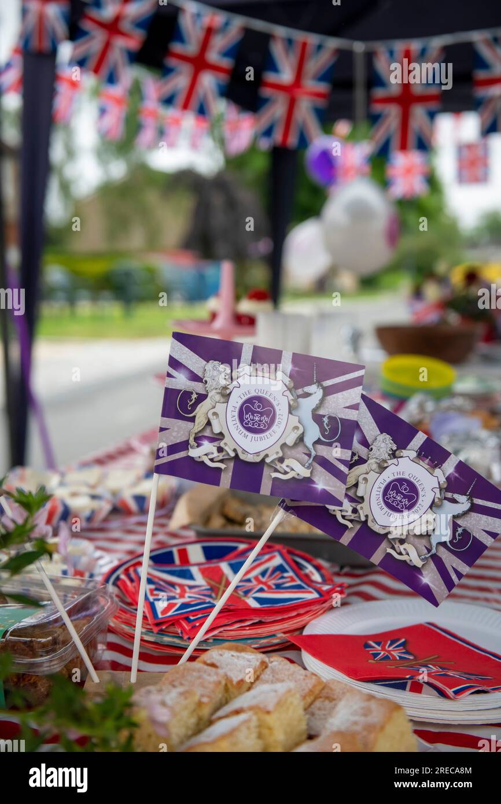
Query: Distance from the white wooden flag stick seen at (143,578) to the baking tray seen at (290,538)? [meters]
Result: Approximately 0.331 m.
Query: Need the wooden bowl seen at (430,340)'s length. [meters]
Result: It comes to about 0.243 m.
Query: Between the paper plate seen at (210,556) and the sliced cake seen at (360,719), how far is it? [meters]
Result: About 0.394 m, straight-line.
Query: closer to camera: the wooden bowl seen at (430,340) or the union jack paper plate seen at (202,583)?
Result: The union jack paper plate is closest.
Query: From end to end, how long is the union jack paper plate seen at (202,583)? [meters]
Result: Around 0.229 m, longest side.
Query: Compute the depth of the white wooden flag stick seen at (143,578) in camera coordinates. [meters]
Result: It's about 0.946 m away.
